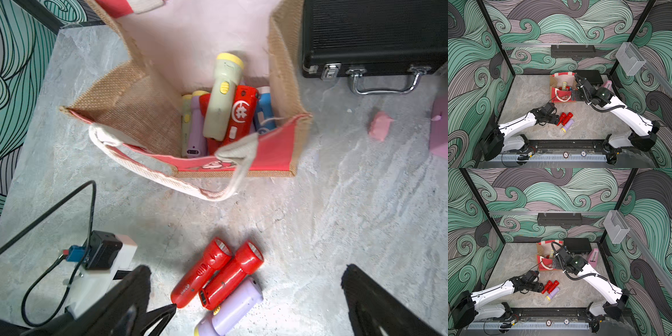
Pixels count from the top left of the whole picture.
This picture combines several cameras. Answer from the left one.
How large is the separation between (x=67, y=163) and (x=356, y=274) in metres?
0.602

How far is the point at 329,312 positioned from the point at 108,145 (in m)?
0.390

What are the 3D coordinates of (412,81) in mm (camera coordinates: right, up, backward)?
(365, 157, -340)

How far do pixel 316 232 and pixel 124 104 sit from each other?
1.135 ft

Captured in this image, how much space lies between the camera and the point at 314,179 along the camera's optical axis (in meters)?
0.352

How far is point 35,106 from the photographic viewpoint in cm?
61.3

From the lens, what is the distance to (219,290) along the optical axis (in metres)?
0.326

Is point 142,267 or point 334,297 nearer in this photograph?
point 142,267

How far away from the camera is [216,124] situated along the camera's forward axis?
0.301 meters

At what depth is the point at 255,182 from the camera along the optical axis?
37.8 cm

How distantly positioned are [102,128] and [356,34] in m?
0.423

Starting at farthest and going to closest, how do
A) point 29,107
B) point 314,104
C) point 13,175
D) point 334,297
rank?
point 29,107 → point 13,175 → point 314,104 → point 334,297

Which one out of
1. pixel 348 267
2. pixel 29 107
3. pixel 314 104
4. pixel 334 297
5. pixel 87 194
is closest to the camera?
pixel 348 267

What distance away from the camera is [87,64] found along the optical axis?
1.829 ft

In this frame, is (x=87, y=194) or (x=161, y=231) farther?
(x=87, y=194)

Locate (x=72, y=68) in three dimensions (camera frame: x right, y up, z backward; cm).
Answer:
(-41.1, 25.5, -56.9)

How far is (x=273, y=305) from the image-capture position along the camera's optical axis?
12.99 inches

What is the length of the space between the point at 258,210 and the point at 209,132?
16.7 centimetres

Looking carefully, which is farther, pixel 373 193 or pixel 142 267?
pixel 373 193

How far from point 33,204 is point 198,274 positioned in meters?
0.444

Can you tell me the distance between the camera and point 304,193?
1.154 ft

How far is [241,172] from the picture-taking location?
18.4 cm

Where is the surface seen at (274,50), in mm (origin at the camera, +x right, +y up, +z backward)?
(47, 102, -175)
